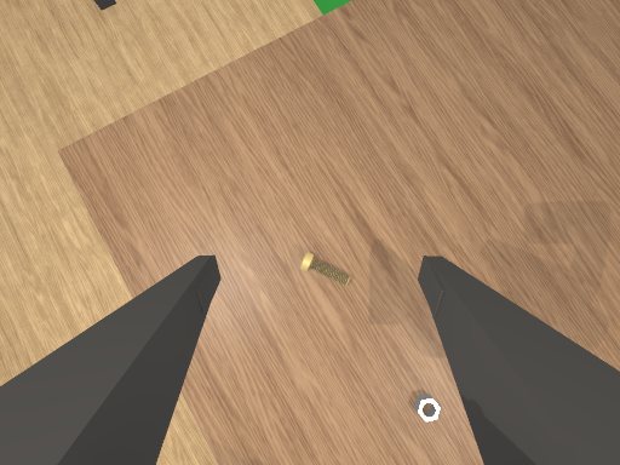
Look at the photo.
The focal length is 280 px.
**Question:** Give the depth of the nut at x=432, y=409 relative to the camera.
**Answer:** In this image, the depth of the nut at x=432, y=409 is roughly 35.6 centimetres.

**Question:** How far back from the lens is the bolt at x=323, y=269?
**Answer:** Relative to the camera, the bolt at x=323, y=269 sits at a depth of 36.6 centimetres.

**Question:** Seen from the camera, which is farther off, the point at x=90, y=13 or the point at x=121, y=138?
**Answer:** When the point at x=90, y=13 and the point at x=121, y=138 are compared by camera distance, the farther is the point at x=90, y=13.

